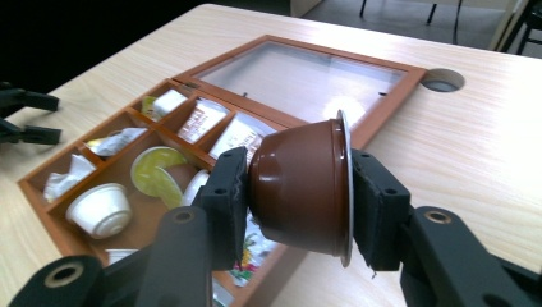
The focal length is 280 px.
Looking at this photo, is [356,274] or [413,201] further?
[413,201]

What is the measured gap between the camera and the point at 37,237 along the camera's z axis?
289mm

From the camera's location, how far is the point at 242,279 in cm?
17.6

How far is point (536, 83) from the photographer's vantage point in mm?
308

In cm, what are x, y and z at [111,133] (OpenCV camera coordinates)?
(-18.5, -2.3, 32.2)

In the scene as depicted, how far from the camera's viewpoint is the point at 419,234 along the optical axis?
2.49 inches

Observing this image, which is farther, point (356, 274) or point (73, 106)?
point (73, 106)

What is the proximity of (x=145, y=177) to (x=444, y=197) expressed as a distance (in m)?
0.277

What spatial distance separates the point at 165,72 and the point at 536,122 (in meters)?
0.499

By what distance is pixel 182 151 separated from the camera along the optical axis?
0.275m

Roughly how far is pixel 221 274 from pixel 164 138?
0.167 meters

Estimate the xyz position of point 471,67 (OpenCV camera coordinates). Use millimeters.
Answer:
(251, -108, 346)

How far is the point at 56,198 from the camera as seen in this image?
25.0 cm

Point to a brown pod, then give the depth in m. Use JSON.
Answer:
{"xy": [301, 188], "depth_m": 0.084}

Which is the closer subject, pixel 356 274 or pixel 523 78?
pixel 356 274

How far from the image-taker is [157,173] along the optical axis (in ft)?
0.849

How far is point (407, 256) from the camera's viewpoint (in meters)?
0.070

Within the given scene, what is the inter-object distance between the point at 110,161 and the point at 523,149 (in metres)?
0.394
